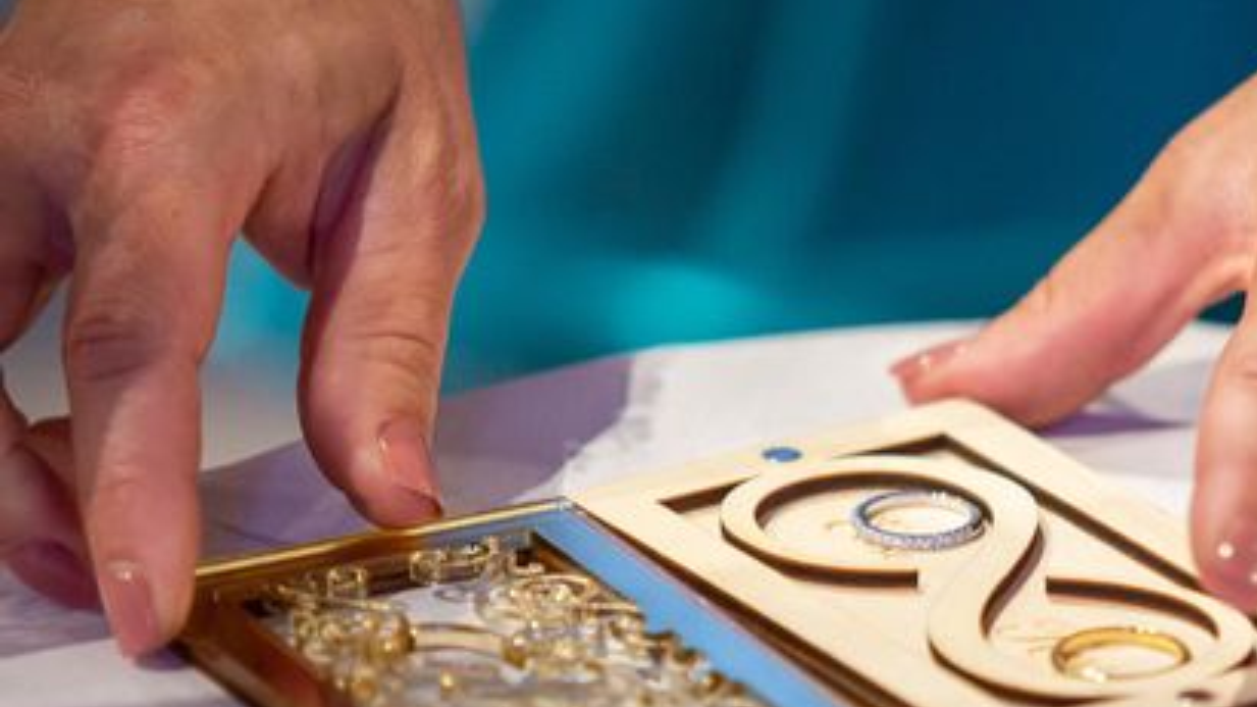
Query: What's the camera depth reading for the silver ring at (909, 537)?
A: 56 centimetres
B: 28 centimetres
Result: A
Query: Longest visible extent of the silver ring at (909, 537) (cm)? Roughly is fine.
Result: 2 centimetres.
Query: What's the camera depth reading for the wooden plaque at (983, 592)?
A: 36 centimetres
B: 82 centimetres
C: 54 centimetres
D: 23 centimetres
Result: C
